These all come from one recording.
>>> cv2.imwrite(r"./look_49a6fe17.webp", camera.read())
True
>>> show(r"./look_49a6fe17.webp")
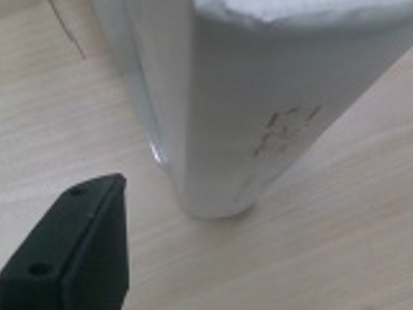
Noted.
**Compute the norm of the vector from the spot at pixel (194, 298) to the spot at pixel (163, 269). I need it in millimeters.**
around 20 mm

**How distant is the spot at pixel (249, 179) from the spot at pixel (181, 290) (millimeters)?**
around 110 mm

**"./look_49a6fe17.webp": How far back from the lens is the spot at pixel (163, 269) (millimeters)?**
around 268 mm

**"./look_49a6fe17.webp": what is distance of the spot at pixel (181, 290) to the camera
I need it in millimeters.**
around 266 mm

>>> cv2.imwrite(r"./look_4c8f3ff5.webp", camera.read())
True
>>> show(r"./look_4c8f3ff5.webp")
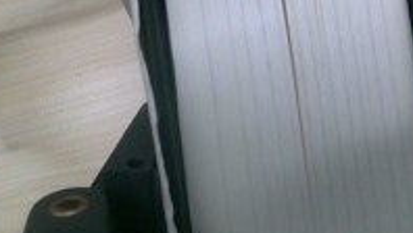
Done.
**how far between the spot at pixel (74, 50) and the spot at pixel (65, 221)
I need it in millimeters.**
around 228 mm

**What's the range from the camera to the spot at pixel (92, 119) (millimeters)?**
around 278 mm

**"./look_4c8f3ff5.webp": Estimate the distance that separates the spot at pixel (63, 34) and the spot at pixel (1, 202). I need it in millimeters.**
around 107 mm

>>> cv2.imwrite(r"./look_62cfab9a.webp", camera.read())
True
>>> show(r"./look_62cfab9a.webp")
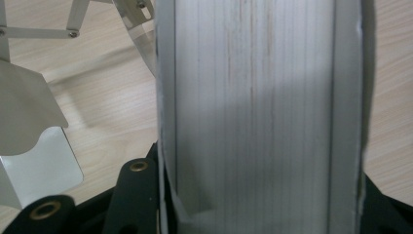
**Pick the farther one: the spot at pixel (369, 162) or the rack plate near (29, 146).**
the spot at pixel (369, 162)

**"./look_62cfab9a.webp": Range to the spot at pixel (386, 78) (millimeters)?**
around 301 mm

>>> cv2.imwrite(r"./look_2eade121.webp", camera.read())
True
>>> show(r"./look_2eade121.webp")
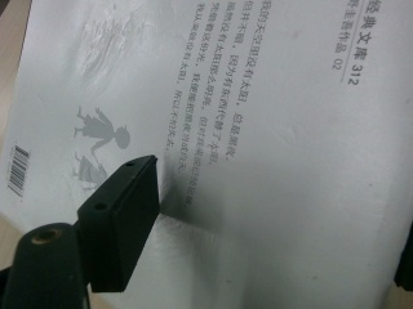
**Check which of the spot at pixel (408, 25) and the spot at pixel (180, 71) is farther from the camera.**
the spot at pixel (180, 71)

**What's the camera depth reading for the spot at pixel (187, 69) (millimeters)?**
around 91 mm

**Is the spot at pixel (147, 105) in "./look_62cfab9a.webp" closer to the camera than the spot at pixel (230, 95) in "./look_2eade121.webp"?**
no

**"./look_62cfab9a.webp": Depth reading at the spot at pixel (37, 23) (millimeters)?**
around 280 mm

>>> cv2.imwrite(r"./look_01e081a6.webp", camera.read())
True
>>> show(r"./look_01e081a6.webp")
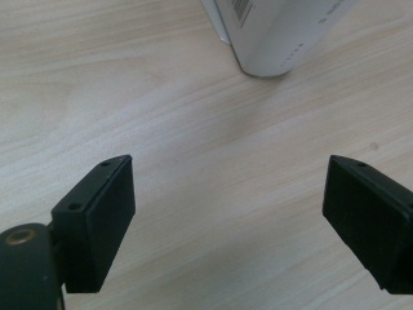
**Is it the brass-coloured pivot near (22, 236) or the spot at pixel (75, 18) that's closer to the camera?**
the brass-coloured pivot near (22, 236)

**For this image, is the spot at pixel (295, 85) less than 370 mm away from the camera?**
yes

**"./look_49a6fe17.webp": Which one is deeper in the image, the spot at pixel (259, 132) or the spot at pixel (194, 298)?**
the spot at pixel (194, 298)

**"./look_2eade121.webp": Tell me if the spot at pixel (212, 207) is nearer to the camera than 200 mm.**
yes

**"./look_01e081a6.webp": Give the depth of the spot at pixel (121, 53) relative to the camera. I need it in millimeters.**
around 167 mm

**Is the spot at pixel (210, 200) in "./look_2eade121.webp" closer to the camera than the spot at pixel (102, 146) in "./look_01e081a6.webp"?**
yes

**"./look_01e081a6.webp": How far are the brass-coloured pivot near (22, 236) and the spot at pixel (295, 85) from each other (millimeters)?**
around 171 mm

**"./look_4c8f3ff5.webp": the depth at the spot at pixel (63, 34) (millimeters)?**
around 284 mm

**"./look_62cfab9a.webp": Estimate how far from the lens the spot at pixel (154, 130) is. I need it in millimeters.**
around 282 mm

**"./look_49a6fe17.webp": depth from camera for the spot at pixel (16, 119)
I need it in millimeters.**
around 280 mm

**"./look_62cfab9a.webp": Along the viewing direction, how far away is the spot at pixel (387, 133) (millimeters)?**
around 299 mm

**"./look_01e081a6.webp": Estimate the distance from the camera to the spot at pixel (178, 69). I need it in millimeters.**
around 172 mm

